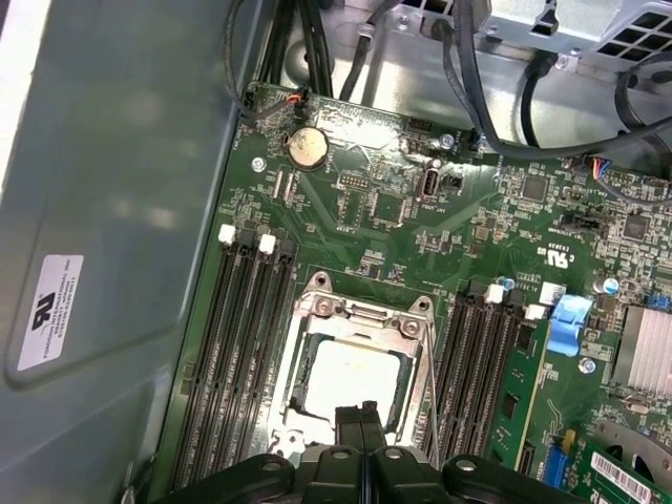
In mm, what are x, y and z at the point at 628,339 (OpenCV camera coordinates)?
(153, 43, 214)

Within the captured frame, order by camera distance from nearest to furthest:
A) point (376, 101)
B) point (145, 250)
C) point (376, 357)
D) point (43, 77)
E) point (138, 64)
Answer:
point (43, 77), point (138, 64), point (145, 250), point (376, 357), point (376, 101)

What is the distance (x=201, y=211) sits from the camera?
0.207 metres

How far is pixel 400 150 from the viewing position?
221mm

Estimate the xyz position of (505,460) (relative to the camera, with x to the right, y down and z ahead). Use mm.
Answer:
(81, 96, 195)

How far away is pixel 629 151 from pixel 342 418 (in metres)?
0.220

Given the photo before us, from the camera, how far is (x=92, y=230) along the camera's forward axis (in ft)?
0.393

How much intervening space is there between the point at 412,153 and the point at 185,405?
0.178 metres

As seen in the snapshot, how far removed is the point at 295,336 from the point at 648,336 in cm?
18.0

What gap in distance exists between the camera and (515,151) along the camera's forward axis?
0.211m

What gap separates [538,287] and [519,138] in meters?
0.085

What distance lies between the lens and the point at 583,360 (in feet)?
0.717

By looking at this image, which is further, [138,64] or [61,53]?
[138,64]

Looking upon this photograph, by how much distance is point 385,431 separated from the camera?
8.35 inches

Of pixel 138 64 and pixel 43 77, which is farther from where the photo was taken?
pixel 138 64

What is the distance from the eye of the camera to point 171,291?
0.191 meters

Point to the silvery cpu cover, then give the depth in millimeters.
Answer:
[362,316], 214 millimeters

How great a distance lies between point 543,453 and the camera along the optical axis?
219 mm
